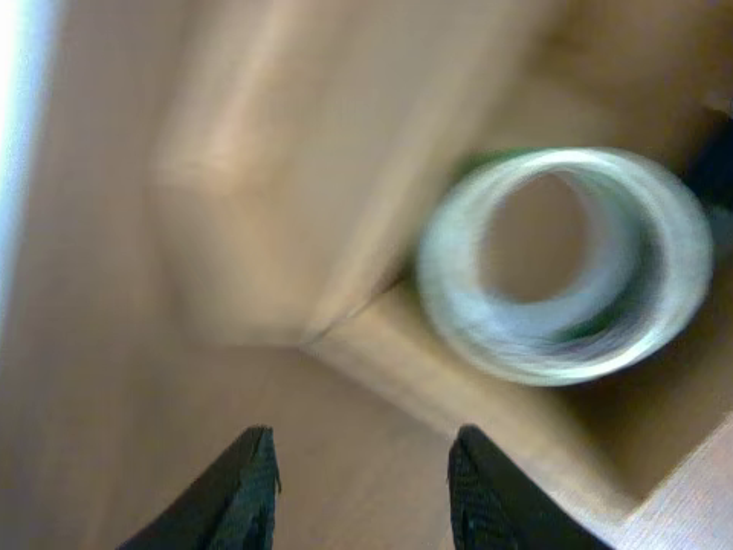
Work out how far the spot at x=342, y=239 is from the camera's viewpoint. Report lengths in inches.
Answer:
11.9
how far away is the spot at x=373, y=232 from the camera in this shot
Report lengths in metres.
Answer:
0.294
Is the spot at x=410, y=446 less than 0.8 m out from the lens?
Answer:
Yes
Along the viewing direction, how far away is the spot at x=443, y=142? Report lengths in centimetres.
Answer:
27.0
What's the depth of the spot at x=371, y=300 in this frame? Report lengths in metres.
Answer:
0.294
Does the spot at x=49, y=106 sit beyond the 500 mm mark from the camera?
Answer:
No
